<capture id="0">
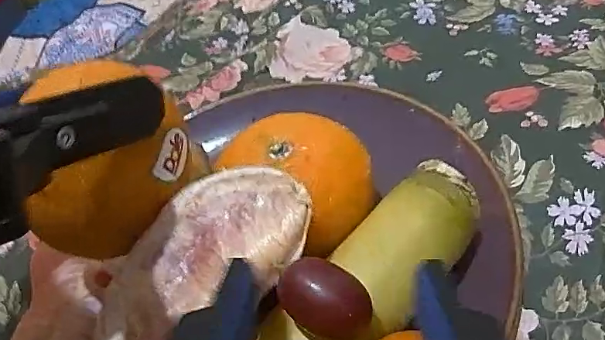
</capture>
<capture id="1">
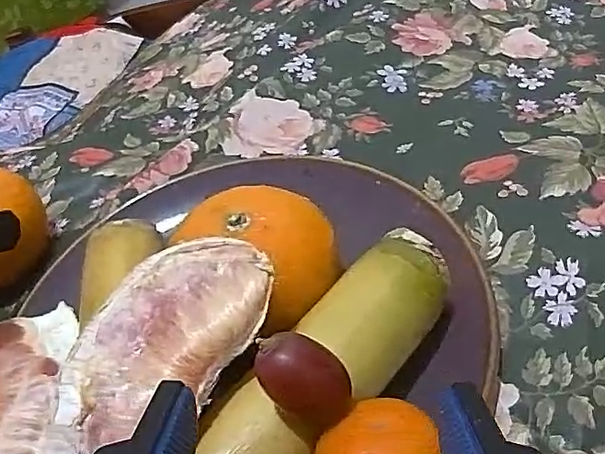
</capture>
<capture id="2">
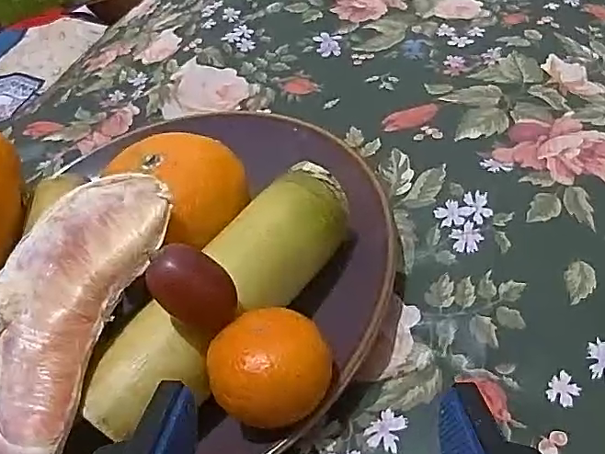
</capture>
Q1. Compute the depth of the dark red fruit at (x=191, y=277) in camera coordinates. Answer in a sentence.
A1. Its depth is about 5.8 inches.

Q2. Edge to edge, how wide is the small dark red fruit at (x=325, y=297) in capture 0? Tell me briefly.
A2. Maybe 1.0 inches.

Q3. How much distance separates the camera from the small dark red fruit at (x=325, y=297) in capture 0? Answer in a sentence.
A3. It's 4.5 inches away.

